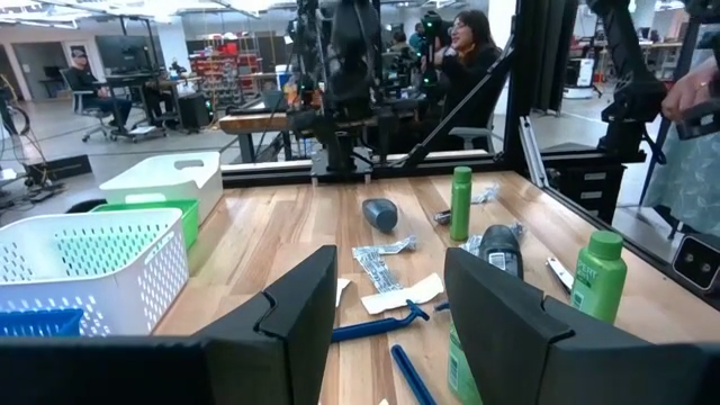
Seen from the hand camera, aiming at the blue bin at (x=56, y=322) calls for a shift down.
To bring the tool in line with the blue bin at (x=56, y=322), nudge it left.
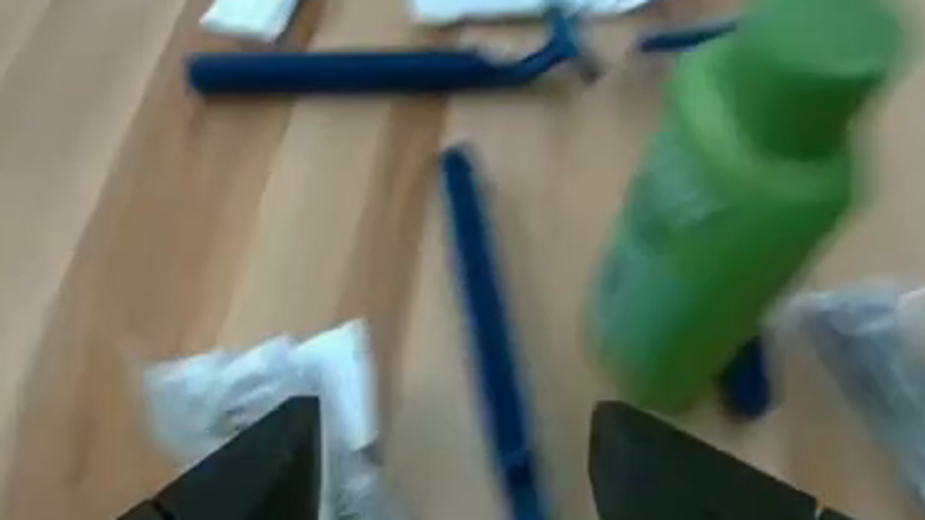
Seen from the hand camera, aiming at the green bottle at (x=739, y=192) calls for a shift up.
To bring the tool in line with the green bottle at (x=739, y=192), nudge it right.
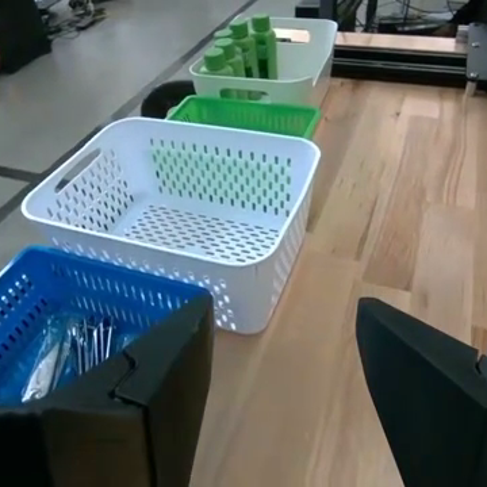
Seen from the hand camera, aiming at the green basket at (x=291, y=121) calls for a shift up.
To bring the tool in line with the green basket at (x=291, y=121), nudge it right.
